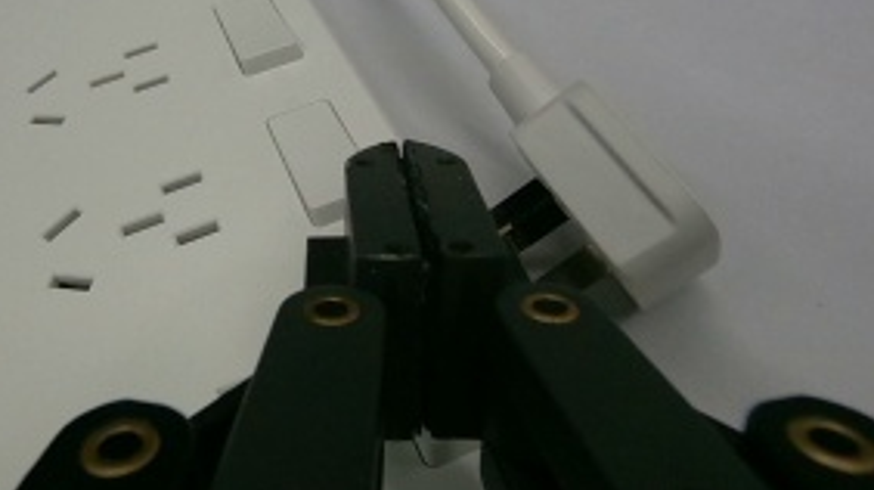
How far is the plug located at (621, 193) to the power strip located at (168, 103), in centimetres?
9.0 cm.
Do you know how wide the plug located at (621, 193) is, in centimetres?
1.6 cm.
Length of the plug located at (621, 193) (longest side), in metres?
0.054 m.
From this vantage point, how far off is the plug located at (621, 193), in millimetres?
106 mm.
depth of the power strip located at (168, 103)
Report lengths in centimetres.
14.2 cm.
